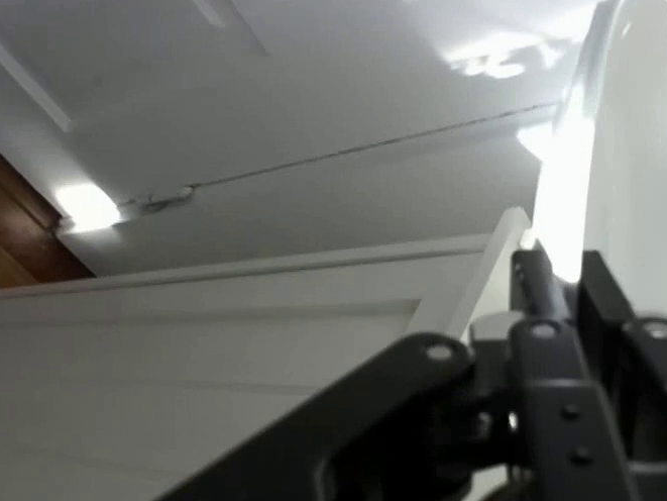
<question>When you look at this picture and think about how far things are from the camera, which would you say is nearer, the surface at (338,371) or the surface at (153,169)?</question>
<answer>The surface at (338,371)</answer>
<question>Work out which of the surface at (452,387) and the surface at (588,481) is closer to the camera.</question>
<answer>The surface at (588,481)</answer>
<question>Distance of the surface at (220,19) from the lens, in centimeters?</question>
<answer>68.7 cm</answer>
<question>Can you tell if the surface at (223,322) is closer to the camera than the surface at (642,162)? Yes or no?</question>
<answer>No</answer>
<question>Straight-line distance, the surface at (338,371) to the surface at (642,162), in centimeters?</question>
<answer>26.4 cm</answer>
